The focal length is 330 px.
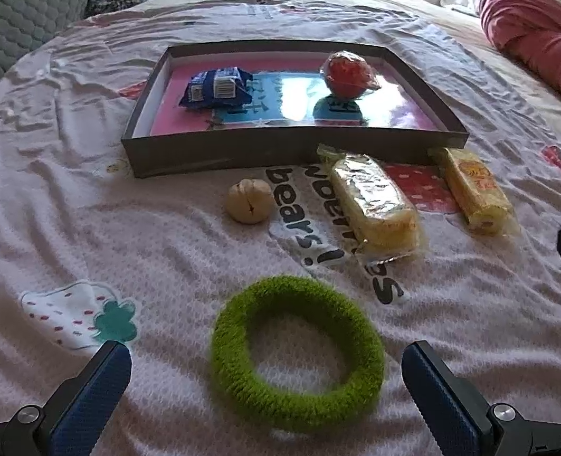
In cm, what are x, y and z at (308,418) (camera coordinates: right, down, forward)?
(1.2, 7.5, 11.3)

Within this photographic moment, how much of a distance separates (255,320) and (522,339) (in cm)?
16.0

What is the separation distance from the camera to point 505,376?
0.433ft

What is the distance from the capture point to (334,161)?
0.768 feet

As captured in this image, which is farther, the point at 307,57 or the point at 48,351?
the point at 307,57

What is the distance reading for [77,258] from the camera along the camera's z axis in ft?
0.60

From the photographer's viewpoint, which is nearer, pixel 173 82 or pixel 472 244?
pixel 472 244

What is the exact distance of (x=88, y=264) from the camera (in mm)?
182

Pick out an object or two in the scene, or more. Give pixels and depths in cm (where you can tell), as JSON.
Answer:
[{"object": "green ring", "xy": [297, 354]}, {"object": "bed", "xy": [11, 257], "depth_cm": 17.5}, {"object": "tray", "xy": [296, 152], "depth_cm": 25.6}]

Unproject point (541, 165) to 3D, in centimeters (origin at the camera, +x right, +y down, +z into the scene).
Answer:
(30.9, -8.0, 29.0)

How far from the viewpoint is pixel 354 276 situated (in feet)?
0.60

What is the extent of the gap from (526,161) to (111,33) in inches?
29.46

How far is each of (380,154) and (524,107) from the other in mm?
374

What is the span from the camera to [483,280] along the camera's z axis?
17.7 centimetres

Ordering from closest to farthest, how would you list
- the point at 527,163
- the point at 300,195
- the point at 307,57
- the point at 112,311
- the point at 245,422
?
the point at 245,422, the point at 112,311, the point at 300,195, the point at 527,163, the point at 307,57

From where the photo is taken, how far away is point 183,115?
11.82 inches

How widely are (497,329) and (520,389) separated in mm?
40

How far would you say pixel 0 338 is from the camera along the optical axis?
13.5 cm
